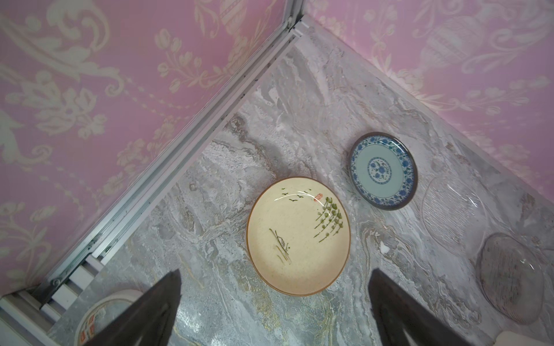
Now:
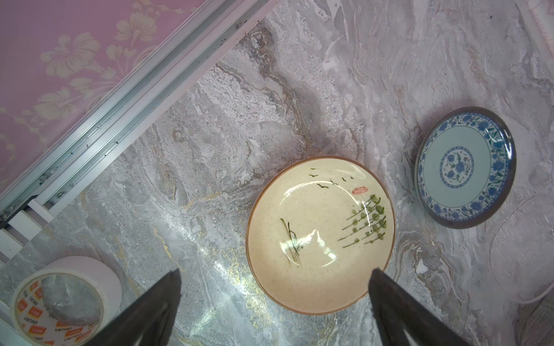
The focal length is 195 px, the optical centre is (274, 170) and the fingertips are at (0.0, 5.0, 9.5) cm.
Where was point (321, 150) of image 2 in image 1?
[287, 177]
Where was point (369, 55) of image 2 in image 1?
[302, 118]
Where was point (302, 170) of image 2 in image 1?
[275, 190]
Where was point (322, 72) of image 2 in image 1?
[276, 132]
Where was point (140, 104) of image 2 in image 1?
[166, 173]
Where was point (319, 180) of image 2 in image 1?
[289, 196]
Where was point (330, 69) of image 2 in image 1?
[281, 130]
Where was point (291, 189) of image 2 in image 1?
[271, 205]
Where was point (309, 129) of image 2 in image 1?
[276, 166]
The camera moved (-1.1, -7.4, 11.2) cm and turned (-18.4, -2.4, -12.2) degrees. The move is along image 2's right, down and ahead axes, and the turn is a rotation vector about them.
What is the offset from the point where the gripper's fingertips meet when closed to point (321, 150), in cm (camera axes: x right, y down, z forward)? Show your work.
In image 1: (287, 177)
Lens distortion: small
Without the rotation = (287, 177) rotated by (18.4, 2.4, 12.2) degrees = (301, 117)
Parallax in y = 117 - 150 = -33 px
Pixels from centre = 117 - 170 = -53 px
Depth = (focal length * move down - pixels from centre * move ahead) / parallax = (195 * (-7.4) - (-53) * 11.2) / (-33) = (-1443 - (-593.6)) / (-33) = -849.4 / (-33) = 25.7 cm
Right of the camera = (x - centre x) * depth / focal length = (321 - 274) * 25.7 / 195 = 6.2 cm
Down from the camera = (y - centre y) * depth / focal length = (150 - 170) * 25.7 / 195 = -2.6 cm
From the fingertips = (right, down, depth) - fingertips = (6.2, -2.6, 25.7) - (0.0, 5.0, 9.5) = (6.2, -7.6, 16.2) cm
Between the fingers? no
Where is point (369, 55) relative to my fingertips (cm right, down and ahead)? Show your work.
In image 1: (302, 118)
Lens distortion: small, but non-square pixels can throw off triangulation
Estimated depth ~ 24.1 cm
Right of the camera ~ 11.8 cm
Down from the camera ~ -13.4 cm
From the fingertips = (right, down, depth) - fingertips = (11.8, -13.4, 24.1) - (0.0, 5.0, 9.5) = (11.8, -18.4, 14.6) cm
Between the fingers? no
